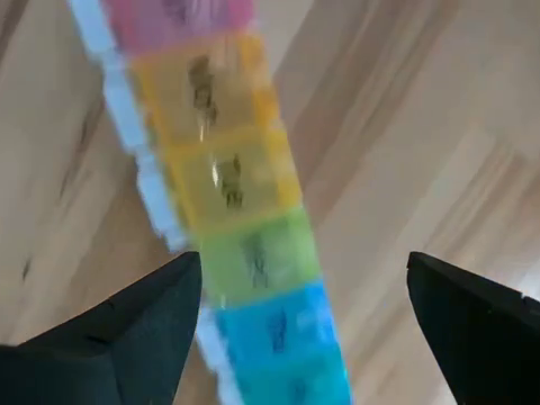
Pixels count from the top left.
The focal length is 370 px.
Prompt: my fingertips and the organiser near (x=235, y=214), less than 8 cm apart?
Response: yes

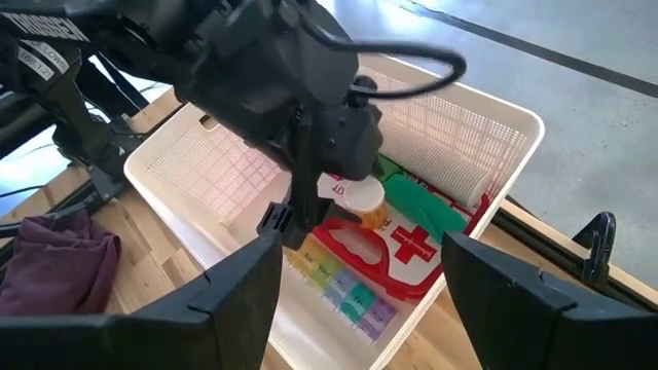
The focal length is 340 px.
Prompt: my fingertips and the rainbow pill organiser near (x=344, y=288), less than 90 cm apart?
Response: yes

